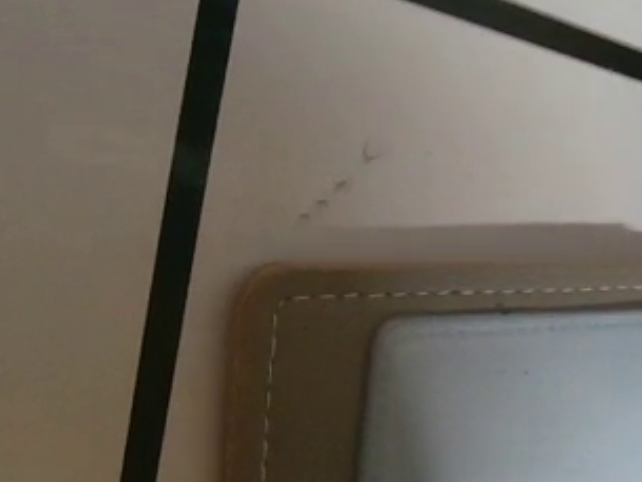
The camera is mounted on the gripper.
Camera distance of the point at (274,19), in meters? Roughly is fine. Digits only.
0.09
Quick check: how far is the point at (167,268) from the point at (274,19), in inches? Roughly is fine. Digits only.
1
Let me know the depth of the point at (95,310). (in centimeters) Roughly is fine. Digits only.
8
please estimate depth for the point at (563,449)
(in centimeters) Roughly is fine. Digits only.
10
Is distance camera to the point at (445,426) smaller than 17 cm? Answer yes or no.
Yes.
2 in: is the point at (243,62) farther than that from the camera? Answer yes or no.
Yes.
